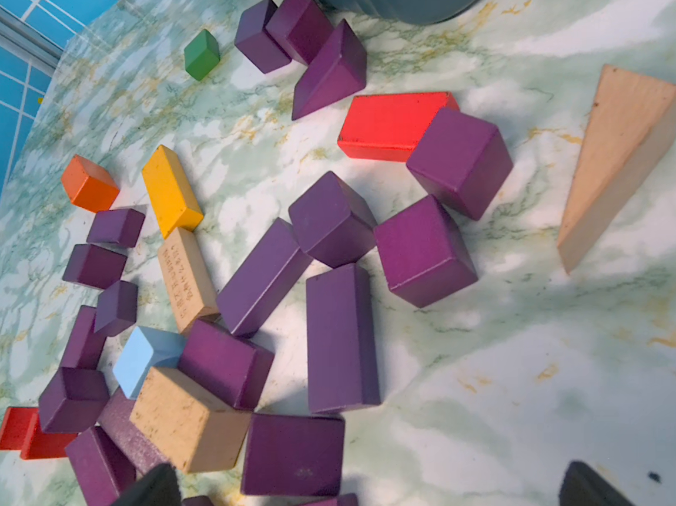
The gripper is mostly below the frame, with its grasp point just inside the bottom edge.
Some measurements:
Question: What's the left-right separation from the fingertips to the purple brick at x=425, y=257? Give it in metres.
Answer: right 0.024 m

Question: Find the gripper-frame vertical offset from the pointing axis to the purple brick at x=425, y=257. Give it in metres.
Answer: up 0.023 m

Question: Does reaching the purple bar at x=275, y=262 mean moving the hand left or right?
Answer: left

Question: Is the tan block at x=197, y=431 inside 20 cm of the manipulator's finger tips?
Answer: yes

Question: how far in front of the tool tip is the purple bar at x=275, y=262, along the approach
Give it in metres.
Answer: about 0.126 m

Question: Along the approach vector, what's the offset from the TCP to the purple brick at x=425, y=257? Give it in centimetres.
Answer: about 7.1 cm

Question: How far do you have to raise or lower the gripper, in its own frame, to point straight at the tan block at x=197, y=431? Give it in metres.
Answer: down 0.059 m

